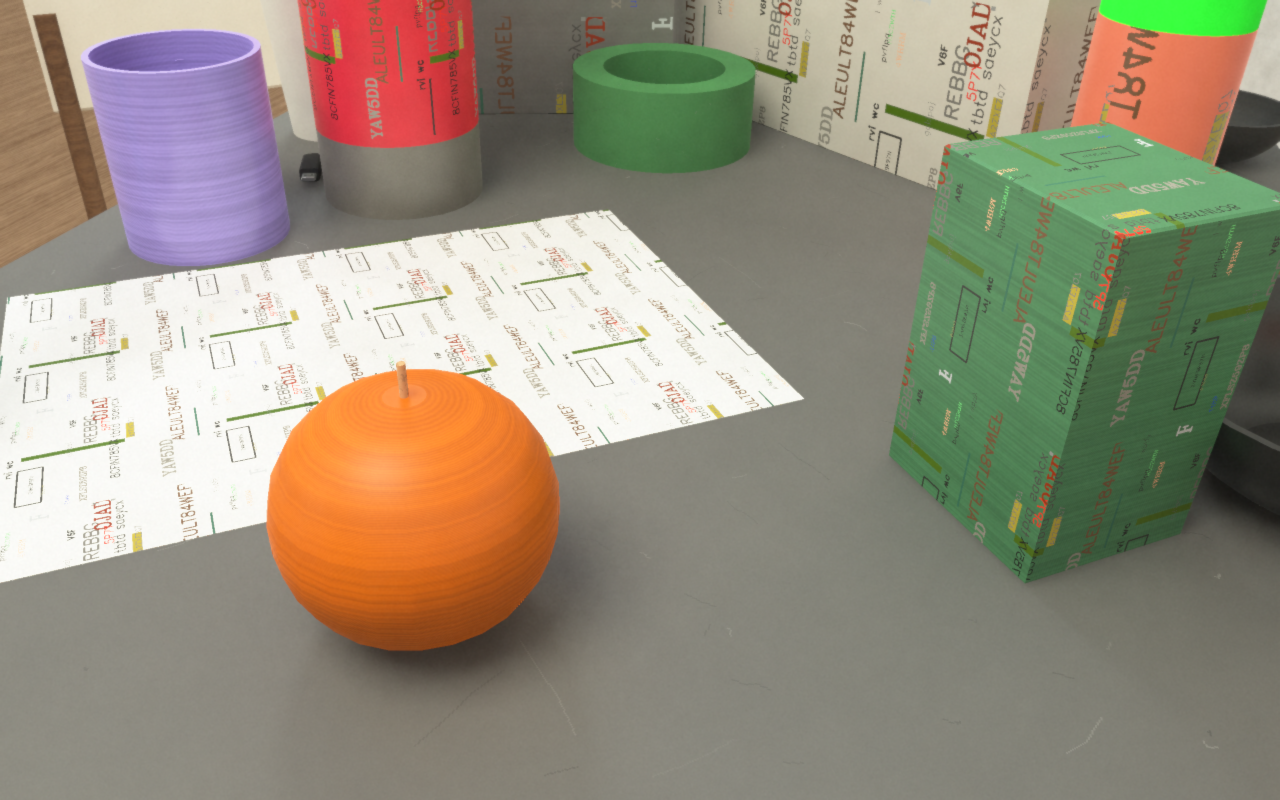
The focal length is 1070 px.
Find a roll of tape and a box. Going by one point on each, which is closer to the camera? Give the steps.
Roll of tape: pixel (663, 112), depth ≈ 62.4 cm
Box: pixel (1079, 338), depth ≈ 29.9 cm
Comparison: 29.9 < 62.4
Answer: box
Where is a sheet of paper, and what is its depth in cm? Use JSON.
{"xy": [263, 342], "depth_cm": 46.2}
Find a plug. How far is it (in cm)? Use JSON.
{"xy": [310, 167], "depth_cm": 61.6}
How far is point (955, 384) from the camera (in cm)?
35.5
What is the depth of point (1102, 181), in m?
0.31
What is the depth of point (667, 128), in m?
0.63
